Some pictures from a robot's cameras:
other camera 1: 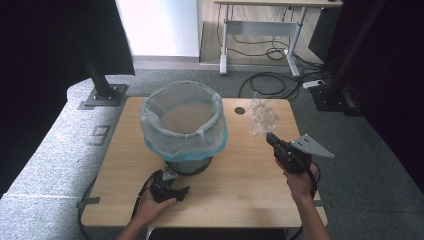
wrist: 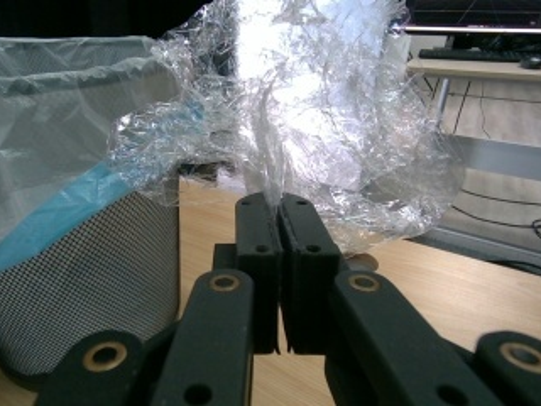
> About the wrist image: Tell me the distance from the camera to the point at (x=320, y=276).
~79mm
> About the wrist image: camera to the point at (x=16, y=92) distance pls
~173mm
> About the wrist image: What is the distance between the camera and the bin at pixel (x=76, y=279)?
~256mm
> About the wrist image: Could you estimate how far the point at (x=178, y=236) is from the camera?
~356mm
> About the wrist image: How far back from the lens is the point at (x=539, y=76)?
~1232mm
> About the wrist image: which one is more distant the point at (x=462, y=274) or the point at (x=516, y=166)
the point at (x=516, y=166)
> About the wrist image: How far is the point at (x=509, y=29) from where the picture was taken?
~1475mm
